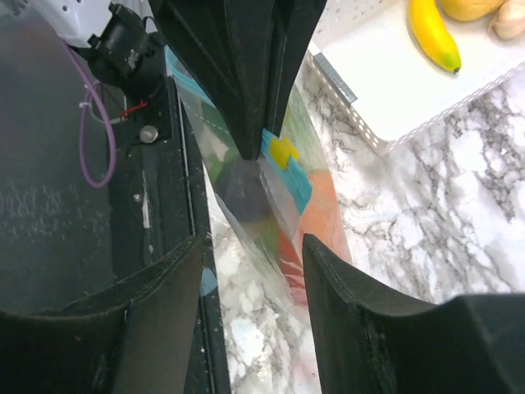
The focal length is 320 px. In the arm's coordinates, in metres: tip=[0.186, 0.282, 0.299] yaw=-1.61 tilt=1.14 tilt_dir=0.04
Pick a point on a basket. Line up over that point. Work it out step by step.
Basket: at (392, 93)
Spot straight below the gripper: (296, 269)
Error right in the image ~ 0.143 m
Error up in the image ~ 0.239 m
Image right, in the arm's axes = (cos(yaw), sin(yaw)) = (cos(-1.61), sin(-1.61)) = (-0.039, -0.999)
Image up, in the arm's axes = (-sin(yaw), cos(yaw)) = (0.999, -0.039)
Move = error right * image right + error up * image up = 0.143 * (-0.039, -0.999) + 0.239 * (0.999, -0.039) = (0.233, -0.152) m
New position = tip + move = (0.186, 0.282) + (0.233, -0.152) = (0.419, 0.130) m
Distance to move = sqrt(0.233**2 + (-0.152)**2) = 0.278 m
Lined up before moving (within 0.02 m)? 0.278 >= 0.02, so no
